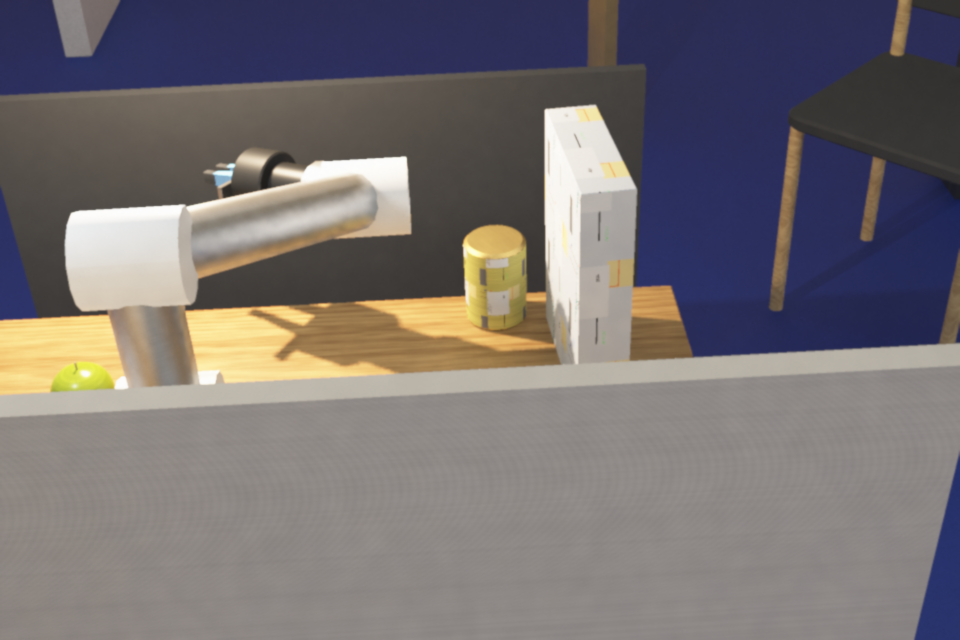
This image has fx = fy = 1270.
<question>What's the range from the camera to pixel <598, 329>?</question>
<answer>135 cm or so.</answer>
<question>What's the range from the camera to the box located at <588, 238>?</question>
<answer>128 cm or so.</answer>
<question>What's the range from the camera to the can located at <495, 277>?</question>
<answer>150 cm or so.</answer>
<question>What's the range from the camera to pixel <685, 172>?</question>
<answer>326 cm or so.</answer>
